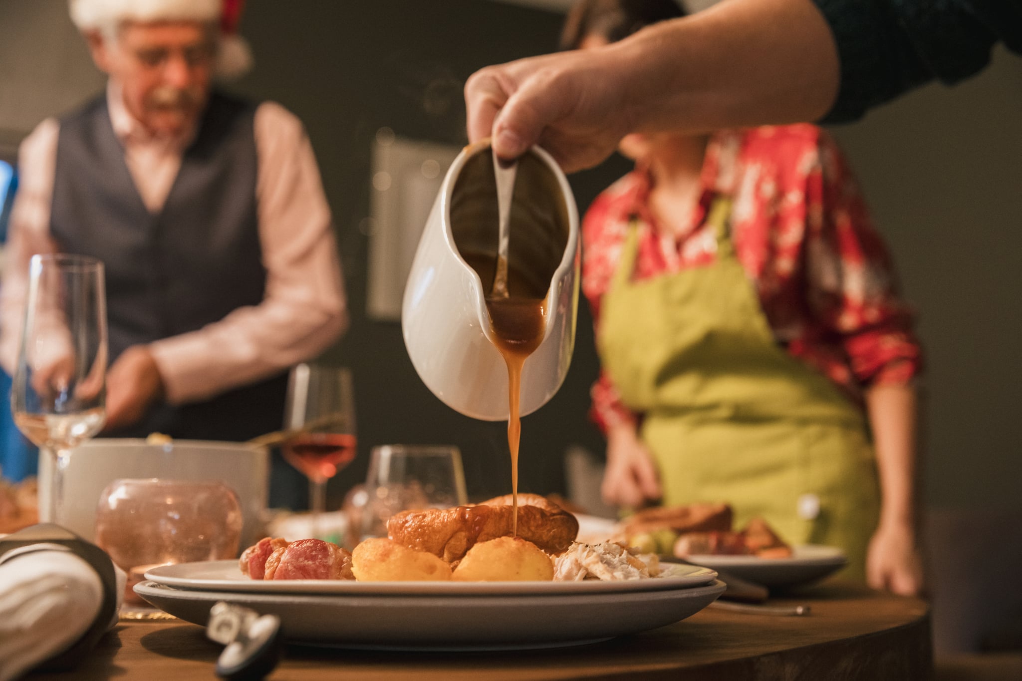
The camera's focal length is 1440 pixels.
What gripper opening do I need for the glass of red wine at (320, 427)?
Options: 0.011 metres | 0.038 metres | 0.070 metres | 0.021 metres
0.070 metres
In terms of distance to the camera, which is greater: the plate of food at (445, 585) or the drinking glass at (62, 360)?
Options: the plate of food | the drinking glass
the drinking glass
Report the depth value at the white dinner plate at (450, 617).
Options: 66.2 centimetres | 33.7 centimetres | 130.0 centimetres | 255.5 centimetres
66.2 centimetres
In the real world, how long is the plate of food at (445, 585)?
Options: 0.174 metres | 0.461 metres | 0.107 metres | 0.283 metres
0.283 metres
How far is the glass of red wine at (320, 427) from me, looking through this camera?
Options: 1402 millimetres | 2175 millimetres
1402 millimetres
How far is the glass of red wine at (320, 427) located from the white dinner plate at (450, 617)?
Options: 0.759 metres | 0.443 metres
0.759 metres
